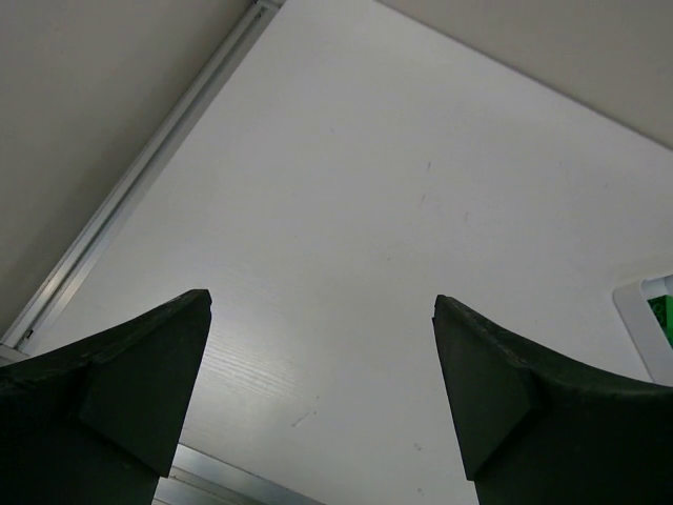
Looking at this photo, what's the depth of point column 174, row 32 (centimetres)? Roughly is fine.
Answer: 48 centimetres
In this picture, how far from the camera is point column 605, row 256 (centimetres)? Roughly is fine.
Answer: 58 centimetres
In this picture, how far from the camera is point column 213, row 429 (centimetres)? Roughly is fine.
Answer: 40 centimetres
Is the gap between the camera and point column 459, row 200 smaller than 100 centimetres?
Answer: yes
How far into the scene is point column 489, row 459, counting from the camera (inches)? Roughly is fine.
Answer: 4 inches
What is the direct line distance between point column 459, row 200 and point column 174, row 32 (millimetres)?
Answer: 412 millimetres
